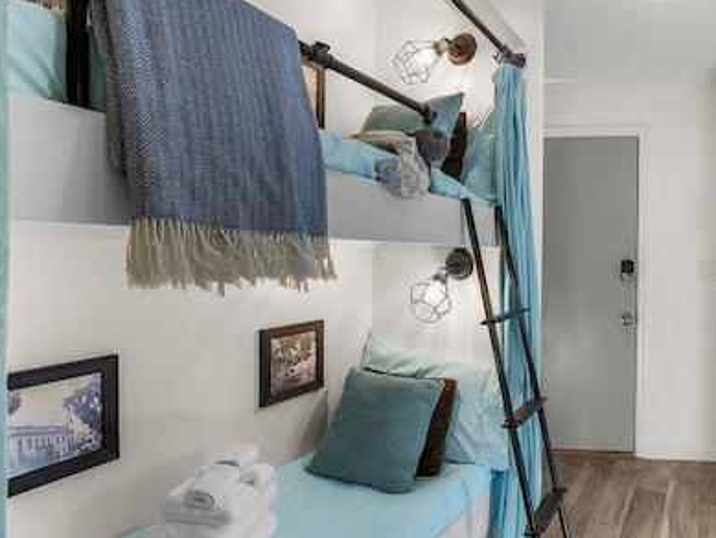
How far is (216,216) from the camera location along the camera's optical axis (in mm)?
1090

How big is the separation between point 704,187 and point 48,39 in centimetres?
415

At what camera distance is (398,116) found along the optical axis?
2.51m

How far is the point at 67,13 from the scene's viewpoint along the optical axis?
1.03 m

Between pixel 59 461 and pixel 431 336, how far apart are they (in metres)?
1.57

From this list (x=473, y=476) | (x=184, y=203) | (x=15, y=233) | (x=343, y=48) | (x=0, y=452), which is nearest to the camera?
(x=0, y=452)

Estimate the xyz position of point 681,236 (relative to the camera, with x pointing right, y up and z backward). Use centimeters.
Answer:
(215, 21, -416)

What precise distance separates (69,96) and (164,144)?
164mm

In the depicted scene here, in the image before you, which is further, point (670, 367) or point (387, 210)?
point (670, 367)

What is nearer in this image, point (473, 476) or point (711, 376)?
point (473, 476)

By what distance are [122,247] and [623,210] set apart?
337 cm

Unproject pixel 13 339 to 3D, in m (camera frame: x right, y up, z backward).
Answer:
(-0.84, -0.17, -1.64)

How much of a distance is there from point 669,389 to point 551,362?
31.1 inches

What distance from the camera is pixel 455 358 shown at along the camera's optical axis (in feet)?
8.92

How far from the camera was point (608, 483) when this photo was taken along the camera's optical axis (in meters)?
3.75

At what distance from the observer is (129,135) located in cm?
95

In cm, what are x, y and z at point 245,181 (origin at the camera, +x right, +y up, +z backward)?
(-20, 15, -116)

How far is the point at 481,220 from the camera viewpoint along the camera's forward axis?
2.33 m

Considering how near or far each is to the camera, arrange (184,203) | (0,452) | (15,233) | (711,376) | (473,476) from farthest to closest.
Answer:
(711,376), (473,476), (15,233), (184,203), (0,452)

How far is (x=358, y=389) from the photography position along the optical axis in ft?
8.26

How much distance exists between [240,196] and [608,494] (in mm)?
3230

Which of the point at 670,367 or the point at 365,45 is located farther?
the point at 670,367

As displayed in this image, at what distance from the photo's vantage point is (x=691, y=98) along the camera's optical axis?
4135 mm
